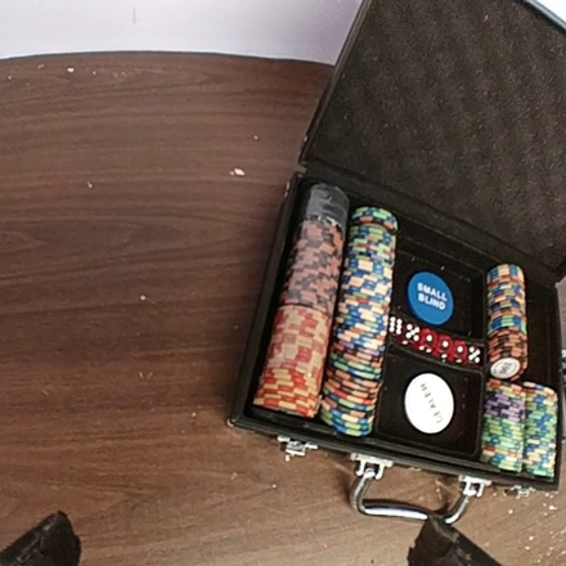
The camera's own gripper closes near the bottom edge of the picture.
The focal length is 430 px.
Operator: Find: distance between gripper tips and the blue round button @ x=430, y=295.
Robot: 31.3 centimeters
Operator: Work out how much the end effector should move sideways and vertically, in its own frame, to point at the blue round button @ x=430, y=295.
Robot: right by 16.0 centimeters, down by 3.6 centimeters
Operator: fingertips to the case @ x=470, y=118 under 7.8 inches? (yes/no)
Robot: no
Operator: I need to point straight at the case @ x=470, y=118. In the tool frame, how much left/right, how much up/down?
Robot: right by 17.7 centimeters, up by 11.5 centimeters
